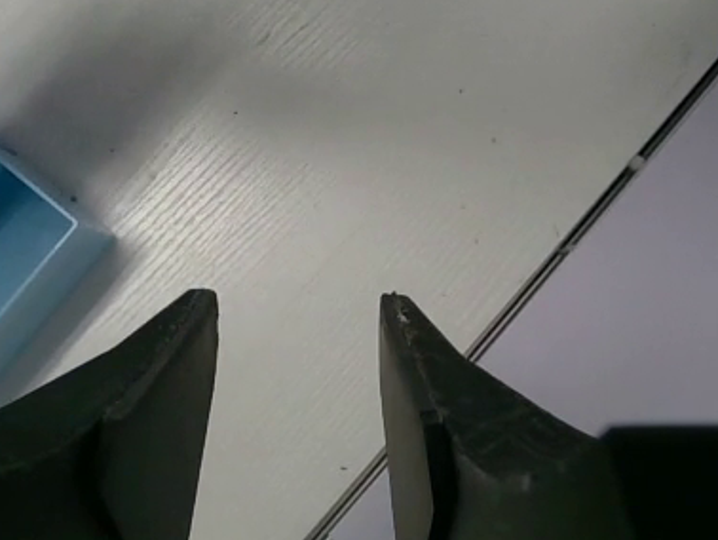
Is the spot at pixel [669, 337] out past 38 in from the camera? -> no
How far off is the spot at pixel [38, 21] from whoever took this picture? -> 0.427 m
